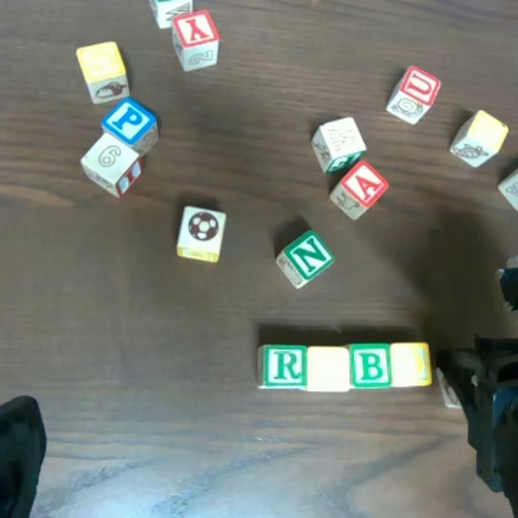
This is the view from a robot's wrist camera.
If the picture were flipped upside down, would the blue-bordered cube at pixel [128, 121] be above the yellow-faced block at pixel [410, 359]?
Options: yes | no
no
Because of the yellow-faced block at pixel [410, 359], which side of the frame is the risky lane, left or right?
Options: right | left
right
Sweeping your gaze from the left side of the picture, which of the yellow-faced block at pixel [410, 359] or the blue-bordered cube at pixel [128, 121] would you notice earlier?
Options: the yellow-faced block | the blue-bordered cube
the blue-bordered cube
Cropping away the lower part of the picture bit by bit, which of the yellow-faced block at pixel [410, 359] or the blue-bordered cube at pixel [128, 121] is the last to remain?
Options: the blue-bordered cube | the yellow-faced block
the blue-bordered cube
